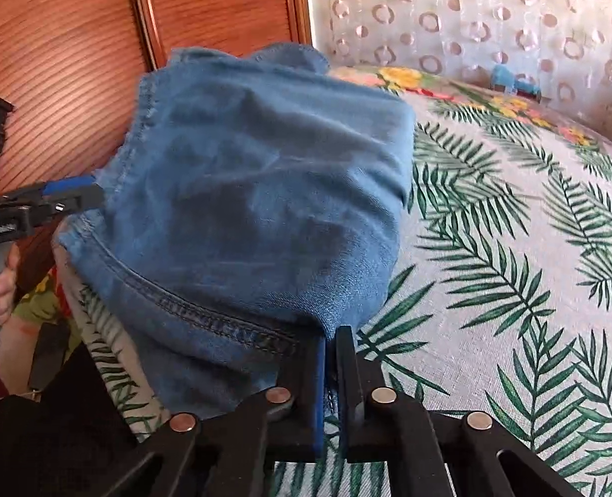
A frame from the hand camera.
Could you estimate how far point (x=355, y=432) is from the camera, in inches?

3in

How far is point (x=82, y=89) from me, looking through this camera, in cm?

56cm

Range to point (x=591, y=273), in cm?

17cm

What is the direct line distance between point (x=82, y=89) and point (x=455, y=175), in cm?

82cm

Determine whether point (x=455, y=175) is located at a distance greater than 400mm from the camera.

no

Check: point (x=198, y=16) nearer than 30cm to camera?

no

